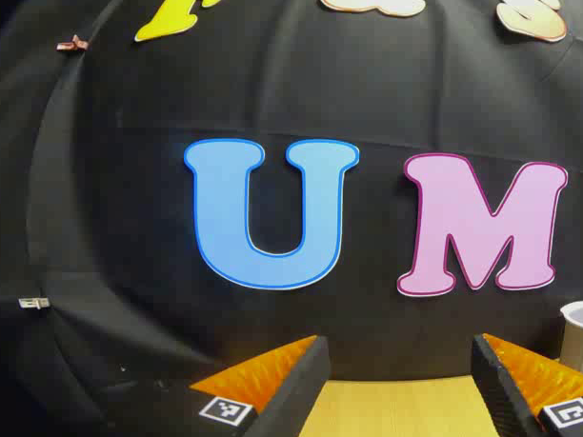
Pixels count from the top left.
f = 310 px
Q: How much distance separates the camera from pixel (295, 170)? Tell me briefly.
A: Along the camera's viewing axis, pixel (295, 170) is 47.2 cm out.
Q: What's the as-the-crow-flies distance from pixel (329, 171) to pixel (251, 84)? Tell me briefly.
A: Pixel (329, 171) and pixel (251, 84) are 21.5 cm apart.
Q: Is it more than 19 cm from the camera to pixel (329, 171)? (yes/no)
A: yes
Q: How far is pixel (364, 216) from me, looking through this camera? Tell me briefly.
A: The depth of pixel (364, 216) is 47.0 cm.
